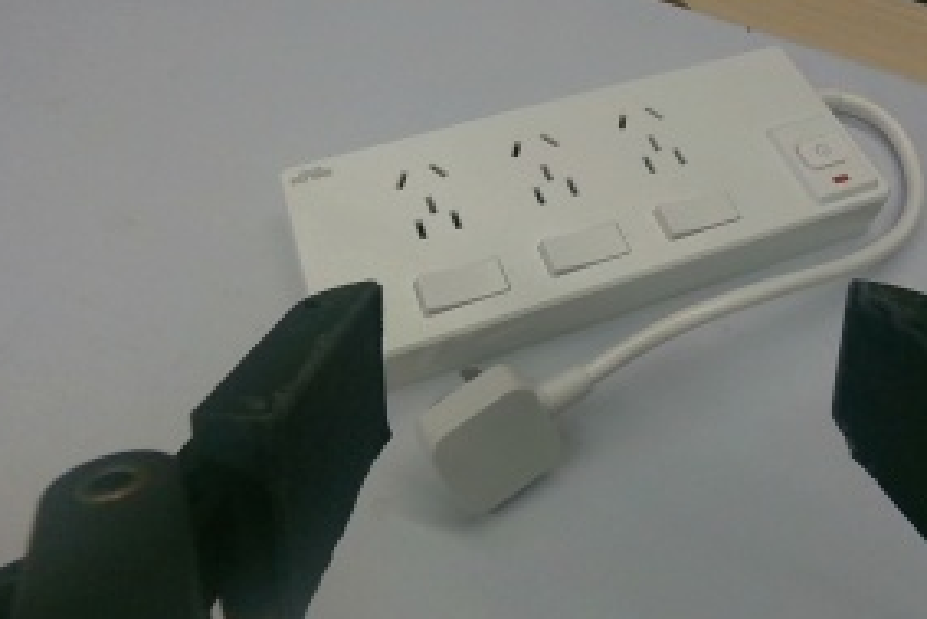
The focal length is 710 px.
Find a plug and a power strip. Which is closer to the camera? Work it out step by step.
Plug: at (492, 433), depth ≈ 20.5 cm
Power strip: at (535, 217), depth ≈ 25.2 cm
Comparison: 20.5 < 25.2
Closer: plug
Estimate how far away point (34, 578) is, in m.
0.053
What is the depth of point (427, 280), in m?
0.235
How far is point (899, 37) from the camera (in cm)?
38.5
